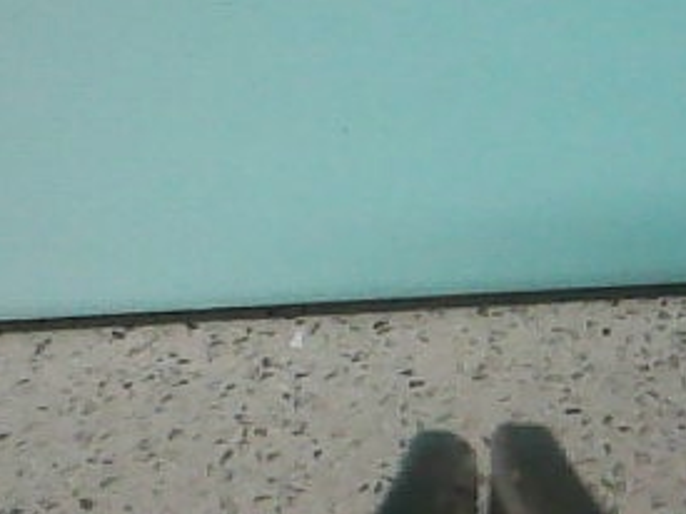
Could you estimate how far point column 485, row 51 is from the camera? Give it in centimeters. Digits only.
18
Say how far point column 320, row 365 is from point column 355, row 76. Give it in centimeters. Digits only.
5
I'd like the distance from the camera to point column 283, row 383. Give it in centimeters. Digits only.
21
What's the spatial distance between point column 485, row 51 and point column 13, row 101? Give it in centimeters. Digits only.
8
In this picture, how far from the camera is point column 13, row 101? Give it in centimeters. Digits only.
20
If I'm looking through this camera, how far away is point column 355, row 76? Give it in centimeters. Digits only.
19
